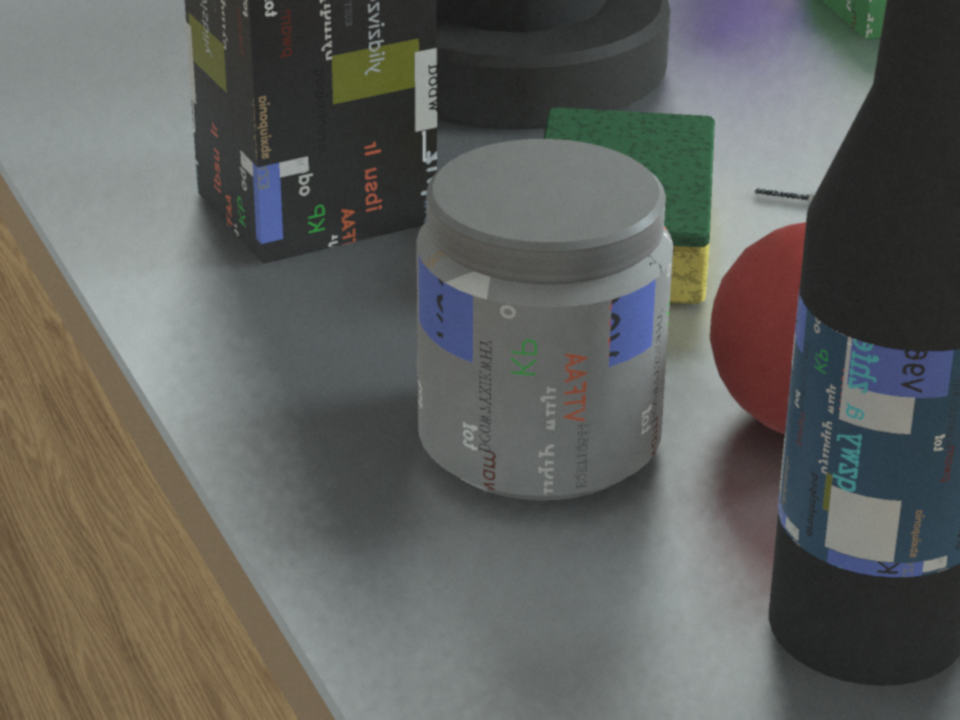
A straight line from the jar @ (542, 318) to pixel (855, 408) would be 11.9 centimeters long.
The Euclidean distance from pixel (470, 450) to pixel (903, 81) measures 21.4 centimeters.
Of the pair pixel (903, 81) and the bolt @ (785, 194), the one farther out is the bolt @ (785, 194).
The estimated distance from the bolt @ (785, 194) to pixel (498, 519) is 25.8 centimeters.
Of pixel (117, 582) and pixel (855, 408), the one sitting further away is pixel (117, 582).
